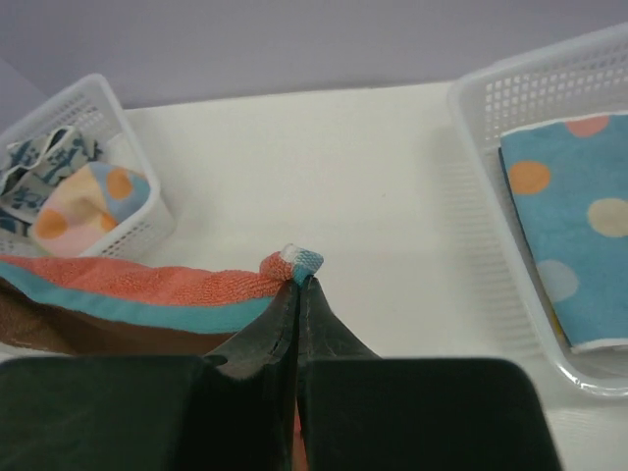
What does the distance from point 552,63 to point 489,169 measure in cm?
13.2

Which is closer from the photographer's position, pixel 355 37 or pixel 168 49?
pixel 355 37

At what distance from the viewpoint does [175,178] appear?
2.094 ft

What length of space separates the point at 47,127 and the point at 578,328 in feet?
2.701

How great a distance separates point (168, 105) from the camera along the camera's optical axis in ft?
2.398

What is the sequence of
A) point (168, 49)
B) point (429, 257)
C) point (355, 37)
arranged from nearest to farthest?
point (429, 257) → point (355, 37) → point (168, 49)

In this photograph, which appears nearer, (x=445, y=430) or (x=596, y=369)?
(x=445, y=430)

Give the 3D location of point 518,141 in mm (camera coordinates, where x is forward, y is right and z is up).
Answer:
(450, 237, 113)

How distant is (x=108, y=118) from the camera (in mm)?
687

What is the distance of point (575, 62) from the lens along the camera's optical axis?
426 millimetres

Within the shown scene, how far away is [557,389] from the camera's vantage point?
37.6 centimetres

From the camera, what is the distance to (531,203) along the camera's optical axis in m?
0.419

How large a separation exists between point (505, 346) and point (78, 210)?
587 millimetres

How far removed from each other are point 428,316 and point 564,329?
0.132 metres

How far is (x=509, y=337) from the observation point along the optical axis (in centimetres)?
40.6

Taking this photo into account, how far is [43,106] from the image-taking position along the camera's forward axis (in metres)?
0.652

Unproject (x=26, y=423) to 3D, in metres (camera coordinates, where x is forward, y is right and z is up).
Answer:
(0.031, -0.023, -0.015)
